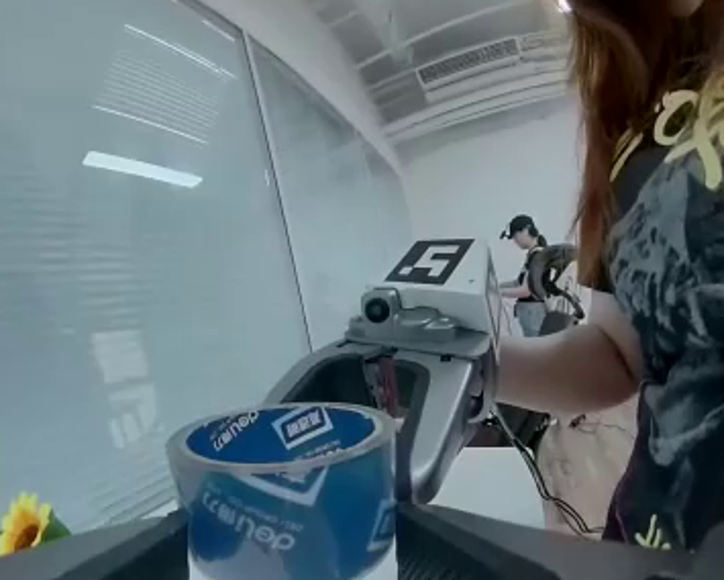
Of the surface at x=274, y=344 and the surface at x=431, y=209, the one in front from the camera's view is the surface at x=274, y=344.
Measured in 3D, the distance from the surface at x=229, y=86 to the surface at x=102, y=327 is 89.7 cm.
Comparing the surface at x=102, y=327 and the surface at x=331, y=154, the more distant object is the surface at x=331, y=154.
The distance between the lens and the surface at x=233, y=195 is 80.2 cm.
For the surface at x=229, y=86 versus the surface at x=133, y=203, the deeper object is the surface at x=229, y=86.
The distance separating the surface at x=431, y=209 and the surface at x=274, y=344 is roughly 236.7 cm.
